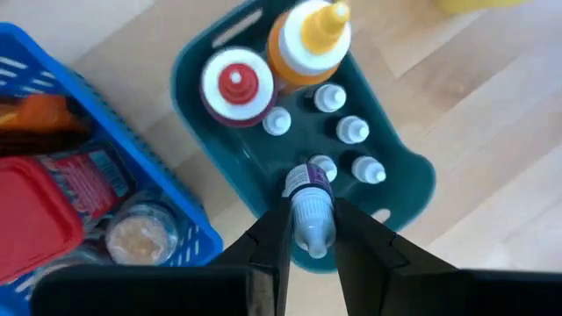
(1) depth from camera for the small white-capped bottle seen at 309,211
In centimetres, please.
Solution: About 9.4 cm from the camera.
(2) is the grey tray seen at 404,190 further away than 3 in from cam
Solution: Yep
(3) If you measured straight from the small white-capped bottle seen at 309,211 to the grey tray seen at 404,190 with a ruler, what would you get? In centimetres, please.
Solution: Around 11.7 cm, point to point.
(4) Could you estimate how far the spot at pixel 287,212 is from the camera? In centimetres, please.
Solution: Its depth is about 9.0 cm.
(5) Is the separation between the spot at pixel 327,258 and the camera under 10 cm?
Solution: Nope
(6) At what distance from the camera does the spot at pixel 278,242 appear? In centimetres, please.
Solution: Roughly 6.9 cm.
